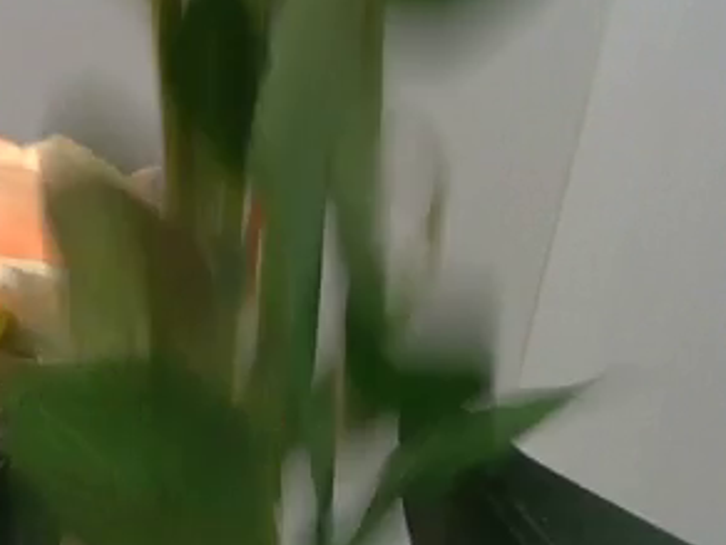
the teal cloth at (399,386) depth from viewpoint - not visible
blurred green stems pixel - (267,319)
